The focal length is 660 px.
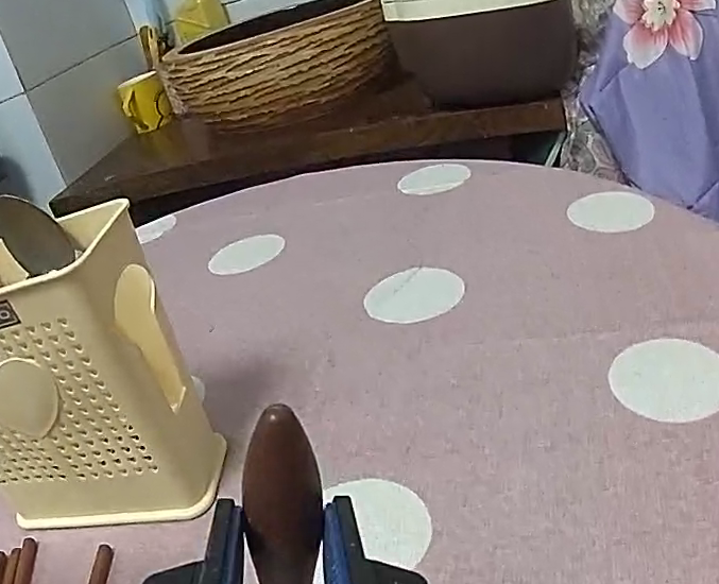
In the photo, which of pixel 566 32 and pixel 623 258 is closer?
pixel 623 258

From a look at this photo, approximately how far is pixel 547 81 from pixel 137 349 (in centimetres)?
63.9

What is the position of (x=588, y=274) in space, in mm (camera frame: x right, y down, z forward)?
(155, -14, 423)

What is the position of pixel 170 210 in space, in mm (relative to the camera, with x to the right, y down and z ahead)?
(-306, -137, 1036)

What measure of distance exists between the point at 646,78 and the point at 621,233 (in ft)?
1.13

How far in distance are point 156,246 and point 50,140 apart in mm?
510

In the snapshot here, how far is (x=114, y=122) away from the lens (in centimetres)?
116.7

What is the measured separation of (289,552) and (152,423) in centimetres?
19.4

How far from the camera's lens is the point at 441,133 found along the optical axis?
0.80 meters

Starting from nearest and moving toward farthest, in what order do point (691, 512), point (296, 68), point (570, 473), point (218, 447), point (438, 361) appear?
point (691, 512)
point (570, 473)
point (218, 447)
point (438, 361)
point (296, 68)

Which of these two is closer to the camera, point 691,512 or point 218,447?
point 691,512

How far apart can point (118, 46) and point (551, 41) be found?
87.6cm

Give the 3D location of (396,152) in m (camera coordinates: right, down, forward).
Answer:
(0.051, -0.184, 0.848)

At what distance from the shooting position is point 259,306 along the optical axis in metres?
0.49

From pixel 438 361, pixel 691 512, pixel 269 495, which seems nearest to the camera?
pixel 269 495

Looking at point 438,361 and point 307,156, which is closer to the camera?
point 438,361

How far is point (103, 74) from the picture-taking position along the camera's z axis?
3.757ft

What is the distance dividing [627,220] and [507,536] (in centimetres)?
29.5

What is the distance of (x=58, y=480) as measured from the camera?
1.026ft

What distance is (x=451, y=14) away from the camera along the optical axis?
69.7 cm

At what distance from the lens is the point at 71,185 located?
40.08 inches

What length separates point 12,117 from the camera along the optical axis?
96.9cm

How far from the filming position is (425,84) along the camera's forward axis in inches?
31.26
